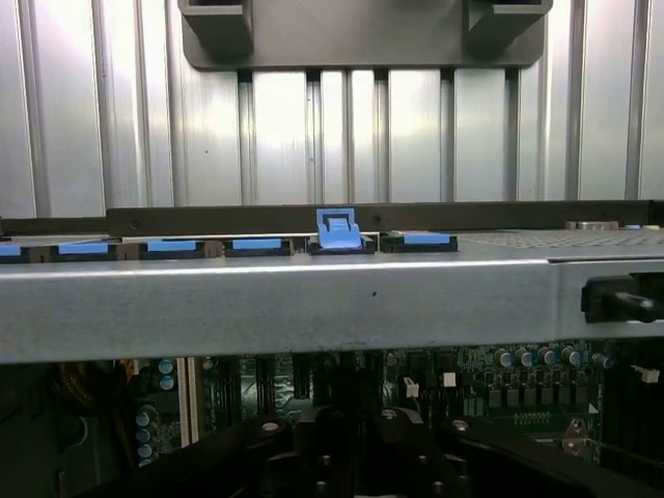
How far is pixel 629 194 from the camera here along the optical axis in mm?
252

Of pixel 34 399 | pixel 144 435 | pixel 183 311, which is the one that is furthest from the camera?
pixel 144 435

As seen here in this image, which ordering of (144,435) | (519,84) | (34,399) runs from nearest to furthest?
(34,399) < (144,435) < (519,84)

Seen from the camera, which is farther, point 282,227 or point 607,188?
point 607,188

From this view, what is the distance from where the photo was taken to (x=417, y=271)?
0.255ft

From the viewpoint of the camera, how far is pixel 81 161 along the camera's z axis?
0.233 meters

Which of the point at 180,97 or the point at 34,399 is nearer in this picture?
the point at 34,399

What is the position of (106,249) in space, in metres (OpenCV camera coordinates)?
(-0.052, -0.001, 0.094)

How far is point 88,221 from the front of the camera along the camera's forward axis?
0.228 metres

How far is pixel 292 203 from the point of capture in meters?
0.242

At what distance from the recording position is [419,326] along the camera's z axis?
7.8 centimetres

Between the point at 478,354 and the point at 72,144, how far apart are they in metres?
0.264

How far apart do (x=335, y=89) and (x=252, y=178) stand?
7.2cm

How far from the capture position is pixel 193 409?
0.221 metres

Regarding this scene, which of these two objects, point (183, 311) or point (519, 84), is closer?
point (183, 311)

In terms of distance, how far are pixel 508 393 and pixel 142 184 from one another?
24.5 cm

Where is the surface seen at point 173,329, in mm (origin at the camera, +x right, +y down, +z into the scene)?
(-29, 14, 76)

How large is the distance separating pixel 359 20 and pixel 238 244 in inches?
7.57

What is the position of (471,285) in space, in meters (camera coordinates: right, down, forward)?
(0.027, 0.006, 0.078)

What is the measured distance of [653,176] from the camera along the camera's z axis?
0.825 ft

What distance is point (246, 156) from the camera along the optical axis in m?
0.240

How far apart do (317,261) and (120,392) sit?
0.146 m
